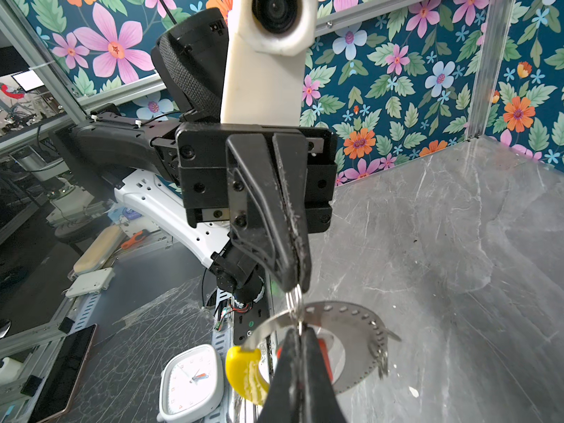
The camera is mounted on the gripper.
The camera is separated from the point at <448, 163> by 636 mm.
Seen from the camera, the point at <235, 91> lies at a depth of 135 mm.
The point at <507, 133> lies at roughly 627 mm from the camera.
The camera is separated from the point at <120, 303> by 628 mm.
From the viewpoint of this photo, the point at <65, 231> is 1161 mm away.
From the viewpoint of this photo, the point at <232, 310> is 506 mm away.
From the viewpoint of this photo, the point at <441, 367> is 338 mm away.
